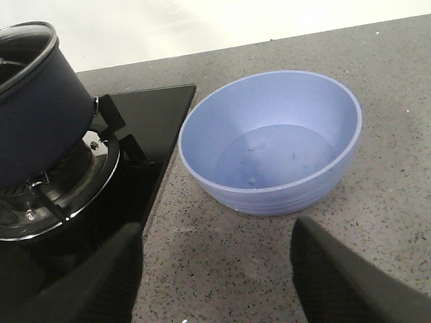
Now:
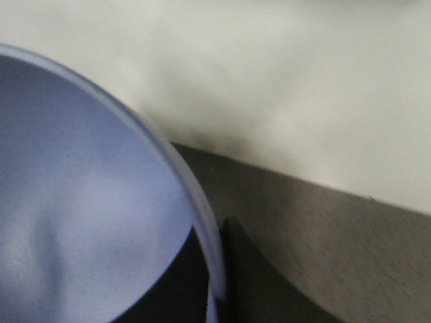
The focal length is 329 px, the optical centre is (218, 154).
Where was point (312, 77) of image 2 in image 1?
out of view
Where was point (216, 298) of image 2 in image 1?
on the gripper
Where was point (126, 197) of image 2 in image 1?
out of view
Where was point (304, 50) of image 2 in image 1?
out of view
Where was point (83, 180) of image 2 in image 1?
out of view
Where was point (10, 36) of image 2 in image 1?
out of view
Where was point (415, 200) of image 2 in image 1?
[303, 28]
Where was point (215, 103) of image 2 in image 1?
out of view
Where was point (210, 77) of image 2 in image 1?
out of view
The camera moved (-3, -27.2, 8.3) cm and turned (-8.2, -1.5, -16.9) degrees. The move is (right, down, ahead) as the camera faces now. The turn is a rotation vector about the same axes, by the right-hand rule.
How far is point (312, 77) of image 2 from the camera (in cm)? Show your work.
In image 1: out of view, so can't triangulate
Estimated depth ≈ 31.1 cm
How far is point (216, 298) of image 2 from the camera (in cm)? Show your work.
In image 1: it moves with the camera, so can't triangulate
Estimated depth ≈ 8.8 cm
